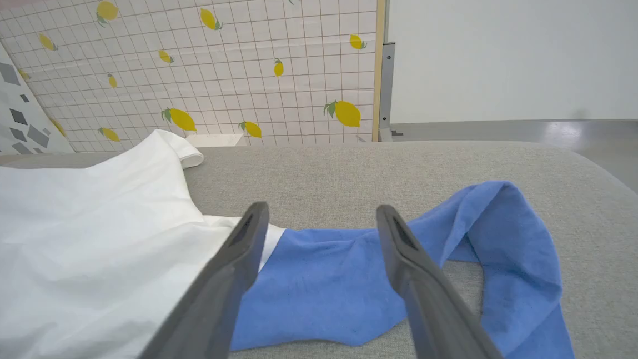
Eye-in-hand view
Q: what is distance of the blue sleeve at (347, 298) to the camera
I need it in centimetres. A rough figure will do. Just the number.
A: 21
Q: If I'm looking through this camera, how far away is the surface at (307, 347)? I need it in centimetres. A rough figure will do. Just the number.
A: 19
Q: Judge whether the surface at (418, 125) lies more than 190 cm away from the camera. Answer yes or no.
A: no
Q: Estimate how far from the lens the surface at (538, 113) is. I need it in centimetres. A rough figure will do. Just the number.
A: 100
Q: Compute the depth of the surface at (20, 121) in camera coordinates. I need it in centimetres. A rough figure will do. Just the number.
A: 105
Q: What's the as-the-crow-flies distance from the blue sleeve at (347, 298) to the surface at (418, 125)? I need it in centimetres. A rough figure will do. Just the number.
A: 100
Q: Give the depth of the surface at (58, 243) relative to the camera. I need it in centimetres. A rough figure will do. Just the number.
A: 23
